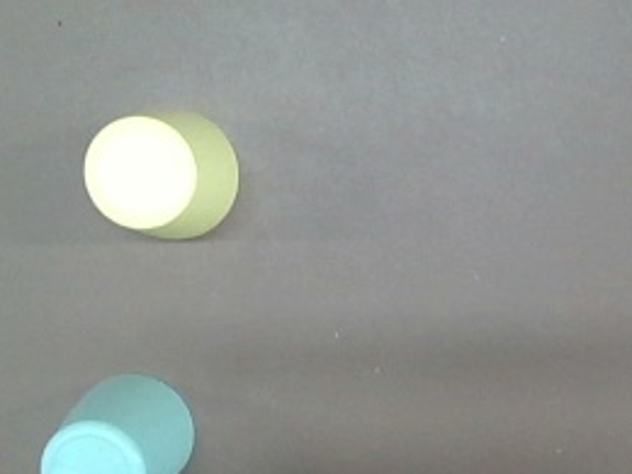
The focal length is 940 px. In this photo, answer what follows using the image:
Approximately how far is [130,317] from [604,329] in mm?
286

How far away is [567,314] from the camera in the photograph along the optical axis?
555 millimetres

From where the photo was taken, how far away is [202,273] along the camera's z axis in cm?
57.4

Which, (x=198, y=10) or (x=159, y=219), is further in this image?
(x=198, y=10)

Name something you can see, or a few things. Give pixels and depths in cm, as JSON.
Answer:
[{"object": "pastel plastic cups", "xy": [120, 450], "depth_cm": 49.6}]

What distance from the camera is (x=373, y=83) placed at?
1.837 ft

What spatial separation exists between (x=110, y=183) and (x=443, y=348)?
215 millimetres

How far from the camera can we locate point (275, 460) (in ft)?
1.885

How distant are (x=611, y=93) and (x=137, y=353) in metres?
0.322

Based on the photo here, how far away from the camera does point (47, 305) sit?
22.92 inches

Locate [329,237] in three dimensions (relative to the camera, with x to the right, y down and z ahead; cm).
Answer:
(0.9, 0.1, 56.6)

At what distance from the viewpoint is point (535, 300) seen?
1.827 feet

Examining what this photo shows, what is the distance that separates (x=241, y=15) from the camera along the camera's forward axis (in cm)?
56.5

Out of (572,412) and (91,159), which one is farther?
(572,412)

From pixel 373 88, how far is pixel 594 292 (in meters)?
0.178

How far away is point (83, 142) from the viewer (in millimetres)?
576

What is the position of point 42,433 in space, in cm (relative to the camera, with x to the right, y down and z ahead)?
(-16.8, 12.2, 58.6)
